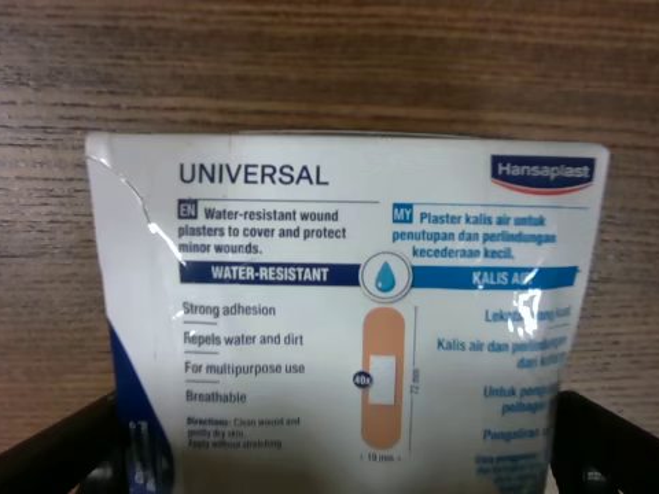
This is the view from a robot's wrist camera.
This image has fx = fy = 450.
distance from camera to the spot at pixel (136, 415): 2.9 inches.
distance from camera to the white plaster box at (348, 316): 2.7 inches.
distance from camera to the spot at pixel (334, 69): 4.0 inches.
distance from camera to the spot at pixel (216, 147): 2.7 inches.
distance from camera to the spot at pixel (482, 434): 2.8 inches.
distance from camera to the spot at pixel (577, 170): 2.6 inches.
